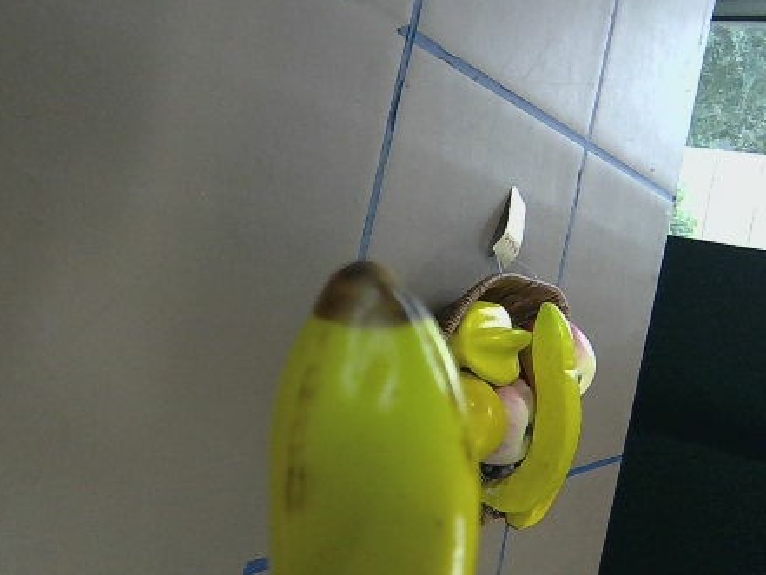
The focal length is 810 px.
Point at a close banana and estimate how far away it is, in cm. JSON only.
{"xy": [372, 468], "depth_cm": 14.4}
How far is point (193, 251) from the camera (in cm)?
47.0
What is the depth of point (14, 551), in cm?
40.5
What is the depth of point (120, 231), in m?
0.427
